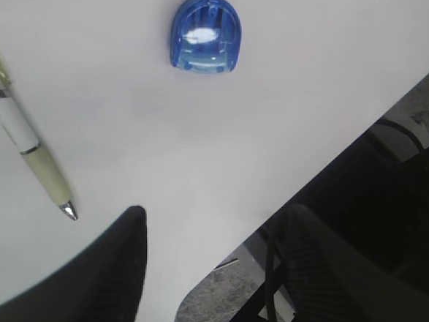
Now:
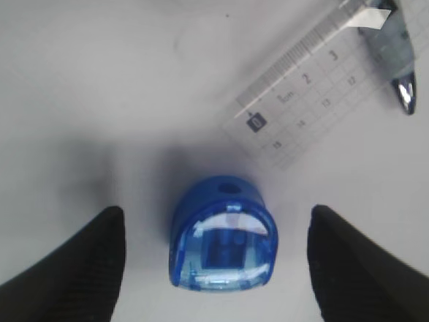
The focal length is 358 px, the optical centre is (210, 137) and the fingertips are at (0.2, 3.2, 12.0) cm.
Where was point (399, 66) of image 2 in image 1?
out of view
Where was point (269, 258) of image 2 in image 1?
[235, 49]
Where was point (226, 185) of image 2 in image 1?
out of view
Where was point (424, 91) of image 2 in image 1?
out of view
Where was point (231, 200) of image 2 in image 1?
out of view
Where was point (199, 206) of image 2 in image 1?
[190, 5]
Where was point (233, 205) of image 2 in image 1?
[213, 2]
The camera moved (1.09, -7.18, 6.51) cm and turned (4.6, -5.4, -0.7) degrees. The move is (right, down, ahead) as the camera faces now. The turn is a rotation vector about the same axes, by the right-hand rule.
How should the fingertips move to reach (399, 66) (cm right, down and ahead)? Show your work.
Same point in image 1: out of view, so can't triangulate
Depth ≈ 11.6 cm
Right of the camera = (x - centre x) · depth / focal length = (399 - 210) · 11.6 / 358 = 6.1 cm
Down from the camera = (y - centre y) · depth / focal length = (66 - 137) · 11.6 / 358 = -2.3 cm
From the fingertips = (right, down, depth) - fingertips = (6.1, -2.3, 11.6) - (0.2, 3.2, 12.0) = (5.9, -5.5, -0.4) cm
Between the fingers? no
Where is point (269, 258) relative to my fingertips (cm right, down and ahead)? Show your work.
Same point in image 1: (235, 49)
Lens distortion: small
Without the rotation = (235, 49) rotated by (-4.6, 5.4, 0.7) degrees = (269, 79)
Disparity in y = 79 - 258 = -179 px
Pixels from centre = 79 - 137 = -58 px
Depth = (focal length · move down - pixels from centre · move ahead) / disparity = (358 · (-7.18) - (-58) · 6.51) / (-179) = (-2570.44 - (-377.58)) / (-179) = -2192.86 / (-179) = 12.3 cm
Right of the camera = (x - centre x) · depth / focal length = (269 - 210) · 12.3 / 358 = 2.0 cm
Down from the camera = (y - centre y) · depth / focal length = (258 - 137) · 12.3 / 358 = 4.2 cm
From the fingertips = (right, down, depth) - fingertips = (2.0, 4.2, 12.3) - (0.2, 3.2, 12.0) = (1.8, 1.0, 0.3) cm
Between the fingers? yes
